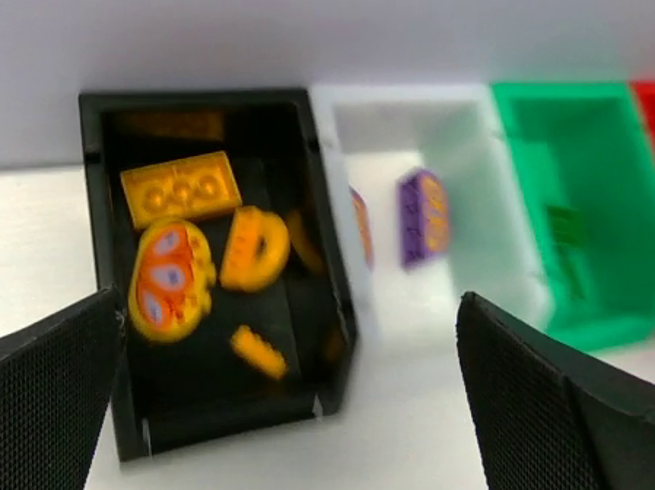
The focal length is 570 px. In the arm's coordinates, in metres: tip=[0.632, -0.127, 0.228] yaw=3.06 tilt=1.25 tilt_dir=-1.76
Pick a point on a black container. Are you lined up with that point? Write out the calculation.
Black container: pixel (183, 393)
Spot straight below the gripper: (195, 376)
Offset right in the image ≈ -0.006 m
Offset up in the image ≈ -0.009 m
Image right, in the arm's axes = (cos(yaw), sin(yaw)) = (cos(3.06), sin(3.06)) = (-0.997, 0.082)
Image up, in the arm's axes = (-sin(yaw), cos(yaw)) = (-0.082, -0.997)
Move = offset right × image right + offset up × image up = -0.006 × (-0.997, 0.082) + (-0.009) × (-0.082, -0.997) = (0.007, 0.008) m
Target = tip + move = (0.632, -0.127) + (0.007, 0.008) = (0.639, -0.119) m
Length of the move = √(0.007² + 0.008²) = 0.011 m
Lined up (within 0.02 m)? 0.011 < 0.02, so yes
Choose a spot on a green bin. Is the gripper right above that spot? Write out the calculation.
Green bin: pixel (620, 269)
Spot straight below the gripper: (195, 376)
Offset right in the image ≈ 0.293 m
Offset up in the image ≈ 0.086 m
Image right, in the arm's axes = (cos(yaw), sin(yaw)) = (cos(3.06), sin(3.06)) = (-0.997, 0.082)
Image up, in the arm's axes = (-sin(yaw), cos(yaw)) = (-0.082, -0.997)
Move = offset right × image right + offset up × image up = 0.293 × (-0.997, 0.082) + 0.086 × (-0.082, -0.997) = (-0.299, -0.062) m
Target = tip + move = (0.632, -0.127) + (-0.299, -0.062) = (0.333, -0.189) m
Length of the move = √((-0.299)² + (-0.062)²) = 0.305 m
Lined up (within 0.02 m)? 0.305 ≥ 0.02, so no
